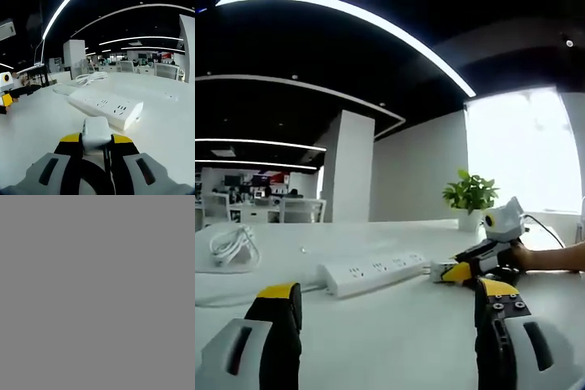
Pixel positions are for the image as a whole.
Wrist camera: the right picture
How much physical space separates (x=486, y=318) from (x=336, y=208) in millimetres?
2749

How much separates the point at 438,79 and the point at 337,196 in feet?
7.874

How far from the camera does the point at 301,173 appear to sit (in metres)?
4.628

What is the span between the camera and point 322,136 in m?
3.819

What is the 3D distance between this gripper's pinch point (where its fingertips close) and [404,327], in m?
0.094

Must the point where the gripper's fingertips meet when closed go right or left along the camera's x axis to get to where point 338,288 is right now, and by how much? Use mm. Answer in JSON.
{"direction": "left", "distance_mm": 61}

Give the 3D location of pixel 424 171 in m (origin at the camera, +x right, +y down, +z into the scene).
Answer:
(0.590, -0.397, 2.889)

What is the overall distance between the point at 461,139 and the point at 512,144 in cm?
82.4

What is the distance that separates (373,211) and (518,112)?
3421mm

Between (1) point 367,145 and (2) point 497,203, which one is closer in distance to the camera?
(2) point 497,203

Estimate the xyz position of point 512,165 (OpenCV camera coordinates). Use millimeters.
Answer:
(1595, -395, 1810)

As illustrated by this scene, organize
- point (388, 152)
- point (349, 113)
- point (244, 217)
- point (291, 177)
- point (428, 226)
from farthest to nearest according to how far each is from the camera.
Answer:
point (291, 177), point (388, 152), point (349, 113), point (244, 217), point (428, 226)

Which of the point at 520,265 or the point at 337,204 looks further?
the point at 337,204

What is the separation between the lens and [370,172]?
121.85 inches

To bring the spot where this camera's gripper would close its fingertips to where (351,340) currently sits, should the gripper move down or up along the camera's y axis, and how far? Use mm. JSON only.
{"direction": "down", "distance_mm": 83}

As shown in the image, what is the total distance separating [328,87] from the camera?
2.227m

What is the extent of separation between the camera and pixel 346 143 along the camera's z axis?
278.4 cm

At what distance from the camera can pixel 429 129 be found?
2.872 metres

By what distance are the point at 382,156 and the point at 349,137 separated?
113.7 centimetres

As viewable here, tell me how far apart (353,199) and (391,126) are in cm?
176.5

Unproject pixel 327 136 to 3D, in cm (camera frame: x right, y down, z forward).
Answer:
(-119.6, -115.9, 306.1)

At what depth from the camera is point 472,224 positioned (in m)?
0.871

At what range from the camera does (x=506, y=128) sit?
1851mm

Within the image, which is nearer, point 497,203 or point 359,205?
point 497,203

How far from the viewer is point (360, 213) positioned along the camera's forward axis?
2.921 metres

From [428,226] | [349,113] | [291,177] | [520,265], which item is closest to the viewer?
[520,265]

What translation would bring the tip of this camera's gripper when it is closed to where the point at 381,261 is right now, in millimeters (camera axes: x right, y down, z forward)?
(-7, 57, 154)
